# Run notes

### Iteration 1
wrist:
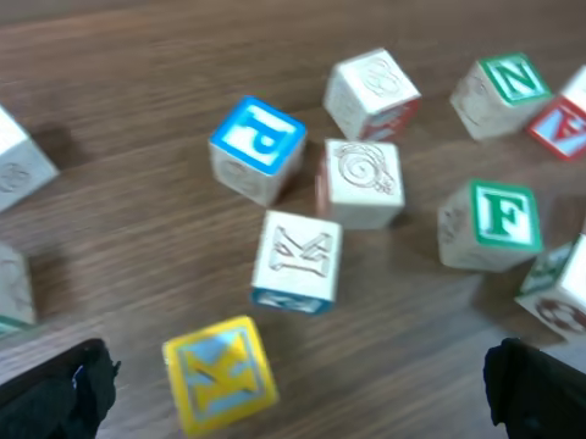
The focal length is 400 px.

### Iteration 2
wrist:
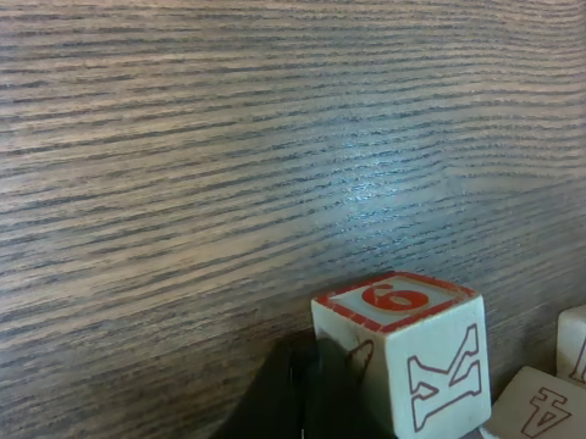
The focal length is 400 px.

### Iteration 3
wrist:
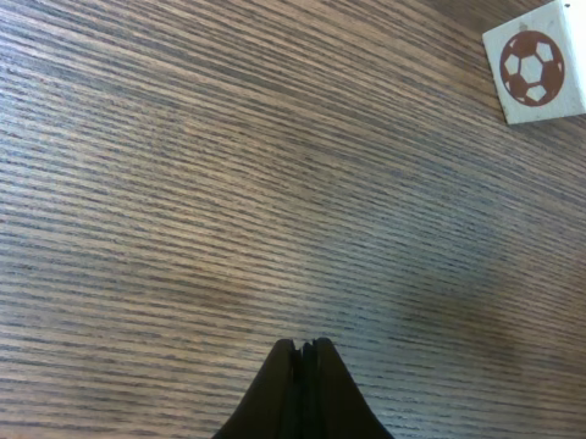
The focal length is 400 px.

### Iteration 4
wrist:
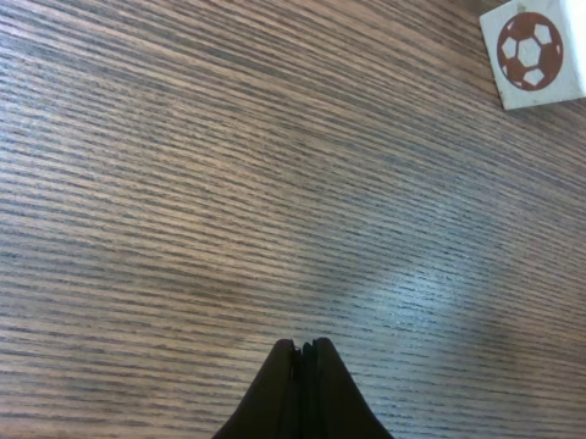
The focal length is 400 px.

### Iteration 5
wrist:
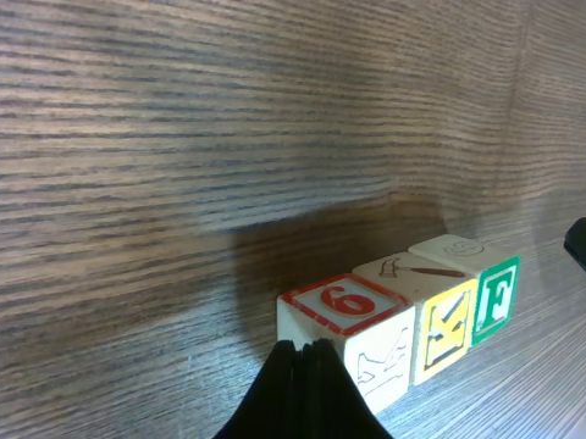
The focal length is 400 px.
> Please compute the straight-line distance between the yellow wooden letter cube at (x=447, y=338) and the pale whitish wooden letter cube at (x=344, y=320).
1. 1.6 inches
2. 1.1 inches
1
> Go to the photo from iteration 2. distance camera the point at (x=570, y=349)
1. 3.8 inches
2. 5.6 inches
2
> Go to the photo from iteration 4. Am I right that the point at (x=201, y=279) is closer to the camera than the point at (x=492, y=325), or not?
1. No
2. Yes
2
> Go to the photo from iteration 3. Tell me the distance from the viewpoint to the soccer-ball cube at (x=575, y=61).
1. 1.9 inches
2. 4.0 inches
2
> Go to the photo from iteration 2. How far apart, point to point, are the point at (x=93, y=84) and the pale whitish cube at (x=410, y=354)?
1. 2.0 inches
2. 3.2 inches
2
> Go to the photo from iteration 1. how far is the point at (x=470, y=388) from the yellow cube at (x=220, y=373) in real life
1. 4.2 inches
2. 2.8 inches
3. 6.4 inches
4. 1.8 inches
1
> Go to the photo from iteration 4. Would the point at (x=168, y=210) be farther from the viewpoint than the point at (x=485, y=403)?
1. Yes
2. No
2
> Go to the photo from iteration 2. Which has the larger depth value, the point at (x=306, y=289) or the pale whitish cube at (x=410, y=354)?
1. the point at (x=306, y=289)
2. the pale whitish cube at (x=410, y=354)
1
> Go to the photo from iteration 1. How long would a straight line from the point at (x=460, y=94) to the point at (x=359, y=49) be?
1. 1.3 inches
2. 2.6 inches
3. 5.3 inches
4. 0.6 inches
2
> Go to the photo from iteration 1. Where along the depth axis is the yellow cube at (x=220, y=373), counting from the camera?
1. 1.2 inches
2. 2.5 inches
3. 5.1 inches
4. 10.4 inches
3
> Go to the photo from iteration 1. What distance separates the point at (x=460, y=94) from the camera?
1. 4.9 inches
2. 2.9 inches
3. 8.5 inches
3
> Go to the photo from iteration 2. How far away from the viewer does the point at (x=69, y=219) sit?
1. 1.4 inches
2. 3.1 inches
2
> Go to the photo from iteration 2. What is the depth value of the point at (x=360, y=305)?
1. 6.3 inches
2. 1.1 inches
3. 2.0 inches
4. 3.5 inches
4
